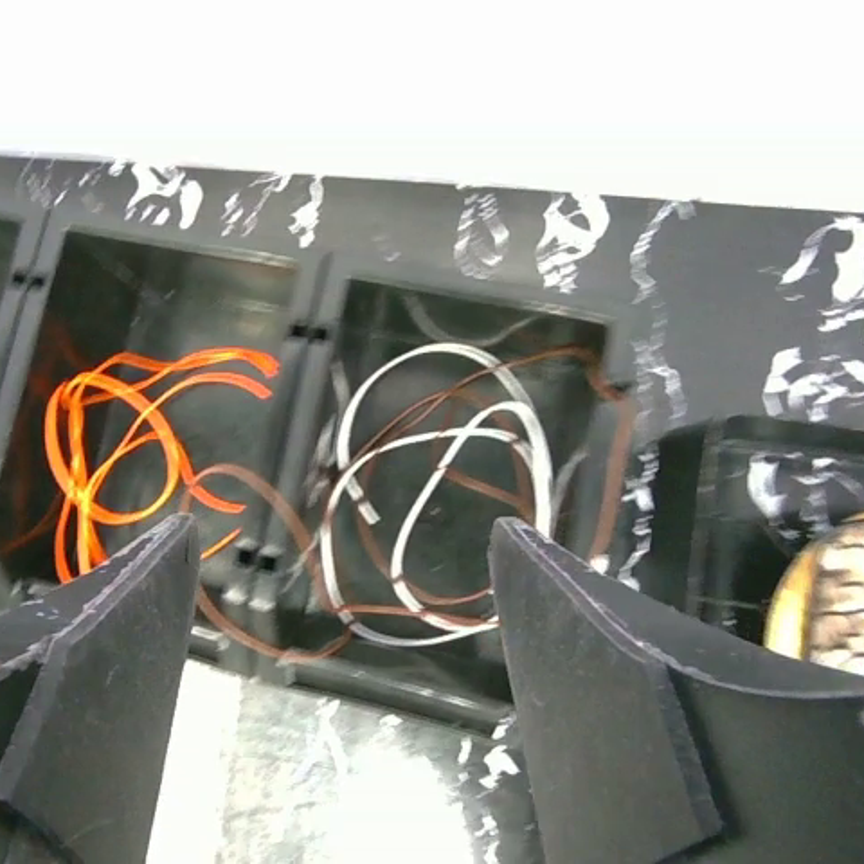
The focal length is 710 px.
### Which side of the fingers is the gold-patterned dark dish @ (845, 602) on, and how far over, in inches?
right by 7.5 in

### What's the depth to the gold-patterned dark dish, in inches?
~10.5 in

